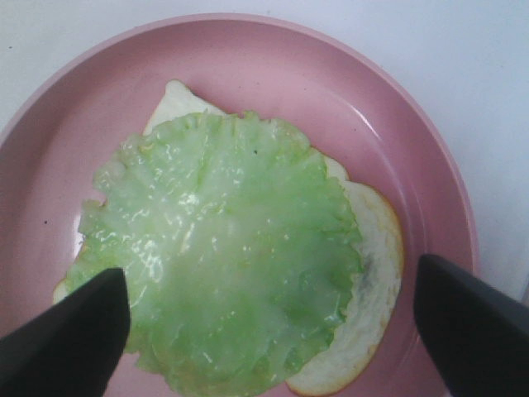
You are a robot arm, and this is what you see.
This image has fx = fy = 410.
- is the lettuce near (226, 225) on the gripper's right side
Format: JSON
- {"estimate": false}
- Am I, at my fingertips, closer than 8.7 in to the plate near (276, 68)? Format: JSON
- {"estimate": true}
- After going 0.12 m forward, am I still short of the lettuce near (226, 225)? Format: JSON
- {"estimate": false}
